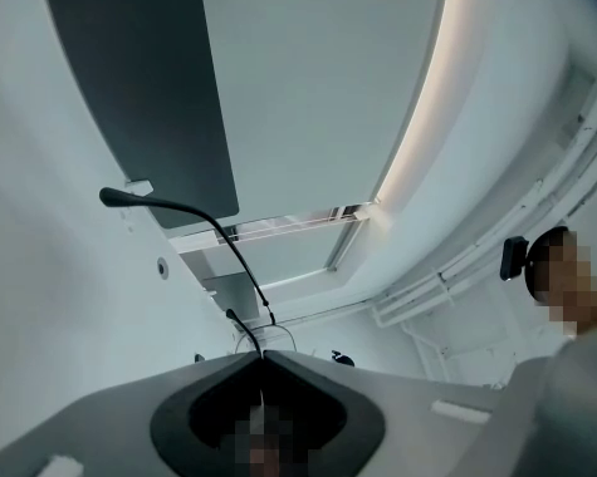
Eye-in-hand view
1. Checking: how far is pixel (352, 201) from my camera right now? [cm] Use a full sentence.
Seen from the camera, pixel (352, 201) lies at a depth of 98.5 cm.
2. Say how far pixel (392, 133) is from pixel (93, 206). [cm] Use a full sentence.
Measured in 3D, the distance from pixel (392, 133) to pixel (93, 206) is 96.6 cm.
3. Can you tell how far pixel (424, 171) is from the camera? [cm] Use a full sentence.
Measured from the camera, pixel (424, 171) is 75.1 cm away.
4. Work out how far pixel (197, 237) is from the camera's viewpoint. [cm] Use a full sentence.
In this image, the depth of pixel (197, 237) is roughly 91.6 cm.
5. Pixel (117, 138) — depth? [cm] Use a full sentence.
From the viewpoint of this photo, pixel (117, 138) is 25.9 cm away.
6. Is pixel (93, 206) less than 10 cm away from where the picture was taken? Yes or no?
No.
